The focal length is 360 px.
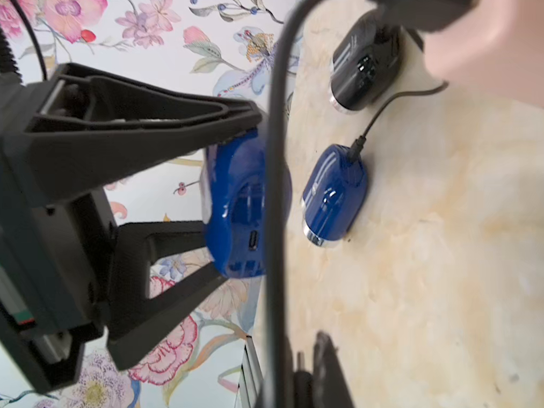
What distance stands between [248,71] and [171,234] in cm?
51.4

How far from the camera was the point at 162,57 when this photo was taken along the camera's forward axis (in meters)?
0.607

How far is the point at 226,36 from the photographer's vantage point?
623 millimetres

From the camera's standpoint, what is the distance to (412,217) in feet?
0.646

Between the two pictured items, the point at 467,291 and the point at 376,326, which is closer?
the point at 467,291

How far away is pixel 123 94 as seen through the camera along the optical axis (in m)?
0.137

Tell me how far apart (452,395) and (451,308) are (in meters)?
0.032

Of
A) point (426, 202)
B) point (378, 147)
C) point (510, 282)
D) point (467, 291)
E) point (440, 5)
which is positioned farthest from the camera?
point (378, 147)

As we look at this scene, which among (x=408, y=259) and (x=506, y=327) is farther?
(x=408, y=259)

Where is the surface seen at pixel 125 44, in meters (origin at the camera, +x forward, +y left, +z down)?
(0.595, 0.241, -0.250)

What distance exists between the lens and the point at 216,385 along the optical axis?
2.160 ft

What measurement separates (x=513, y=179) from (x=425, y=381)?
0.316 ft

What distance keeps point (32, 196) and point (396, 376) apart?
18.1 centimetres

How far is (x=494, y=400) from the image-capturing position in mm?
133

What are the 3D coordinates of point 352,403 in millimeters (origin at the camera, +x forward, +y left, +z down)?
(79, -17, 38)

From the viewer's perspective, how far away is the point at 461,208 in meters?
0.160

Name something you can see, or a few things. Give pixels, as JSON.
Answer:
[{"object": "black cable", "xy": [276, 181]}]

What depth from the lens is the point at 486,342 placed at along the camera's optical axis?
0.139 meters
